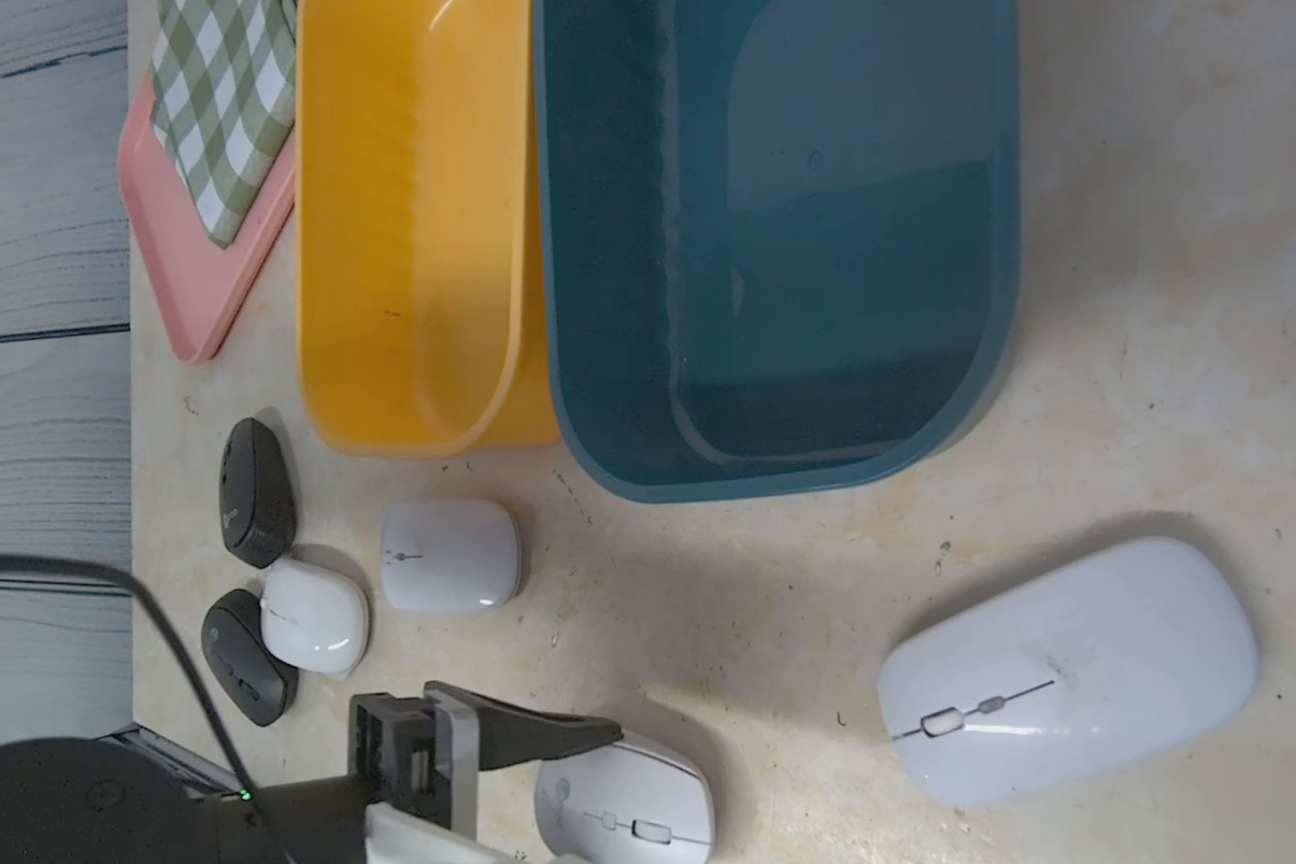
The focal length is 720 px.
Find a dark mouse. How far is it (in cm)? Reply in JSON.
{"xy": [255, 500], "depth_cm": 46.4}
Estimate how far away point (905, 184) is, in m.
0.254
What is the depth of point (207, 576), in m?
0.557
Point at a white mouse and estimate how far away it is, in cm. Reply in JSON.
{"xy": [1101, 662], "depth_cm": 21.2}
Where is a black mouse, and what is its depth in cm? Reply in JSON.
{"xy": [255, 680], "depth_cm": 48.0}
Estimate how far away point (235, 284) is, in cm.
49.5
